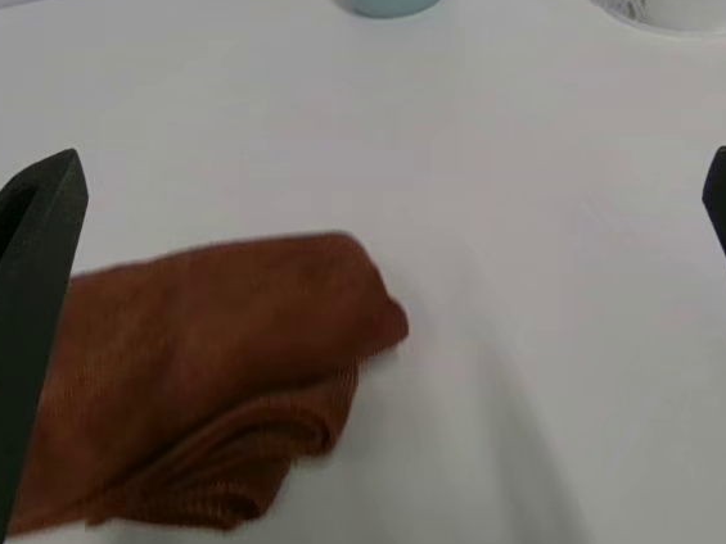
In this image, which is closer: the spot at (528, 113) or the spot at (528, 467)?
The spot at (528, 467).
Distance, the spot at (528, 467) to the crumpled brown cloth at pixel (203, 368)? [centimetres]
Around 10 cm.
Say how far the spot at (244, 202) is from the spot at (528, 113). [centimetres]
Around 14 cm.
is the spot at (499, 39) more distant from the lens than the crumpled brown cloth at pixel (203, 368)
Yes.
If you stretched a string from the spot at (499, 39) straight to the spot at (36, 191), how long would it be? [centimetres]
Around 37 cm.
